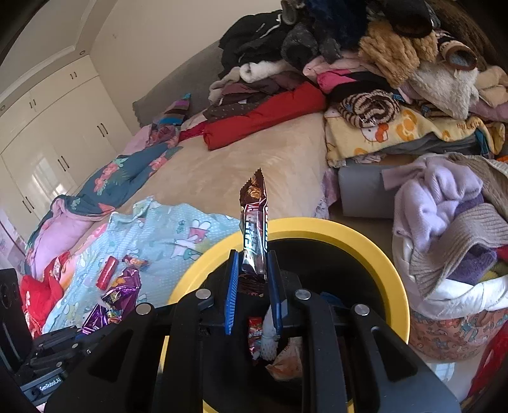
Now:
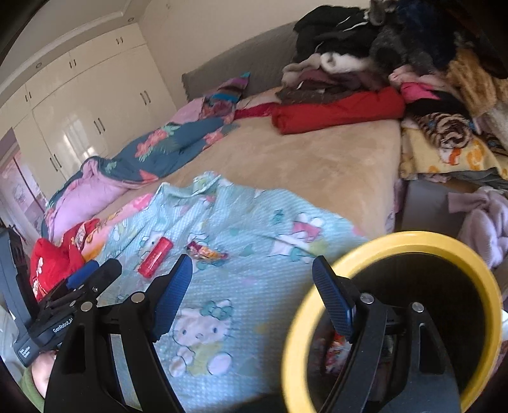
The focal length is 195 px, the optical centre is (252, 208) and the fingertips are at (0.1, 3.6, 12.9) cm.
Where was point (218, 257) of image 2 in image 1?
[142, 264]
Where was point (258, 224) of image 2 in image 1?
[169, 235]
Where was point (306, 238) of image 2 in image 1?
[197, 240]
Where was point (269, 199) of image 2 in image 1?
[176, 212]
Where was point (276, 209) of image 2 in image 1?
[180, 220]
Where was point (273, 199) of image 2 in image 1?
[178, 212]
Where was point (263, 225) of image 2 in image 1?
[171, 235]
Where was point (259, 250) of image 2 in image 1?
[166, 255]
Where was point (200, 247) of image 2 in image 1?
[130, 259]
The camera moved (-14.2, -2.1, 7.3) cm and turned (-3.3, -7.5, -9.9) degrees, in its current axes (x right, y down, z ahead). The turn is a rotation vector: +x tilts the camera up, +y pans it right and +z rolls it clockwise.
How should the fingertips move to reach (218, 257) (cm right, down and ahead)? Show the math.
Same point in image 1: (142, 264)
Lens distortion: too large to triangulate
Estimated depth ≈ 31.0 cm
Right of the camera ≈ -5.6 cm
Down from the camera ≈ 7.9 cm
Offset = (right, down, depth) - fingertips = (-5.6, 7.9, 31.0) - (0.1, 3.6, 12.9) = (-5.7, 4.3, 18.1) cm
Between the fingers? no
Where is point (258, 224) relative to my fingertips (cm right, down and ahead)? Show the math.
Same point in image 1: (169, 235)
Lens distortion: too large to triangulate
Estimated depth ≈ 33.3 cm
Right of the camera = (x - centre x) · depth / focal length = (258 - 252) · 33.3 / 195 = 1.0 cm
Down from the camera = (y - centre y) · depth / focal length = (224 - 208) · 33.3 / 195 = 2.7 cm
Offset = (right, down, depth) - fingertips = (1.0, 2.7, 33.3) - (0.1, 3.6, 12.9) = (0.9, -0.9, 20.4) cm
Between the fingers? no
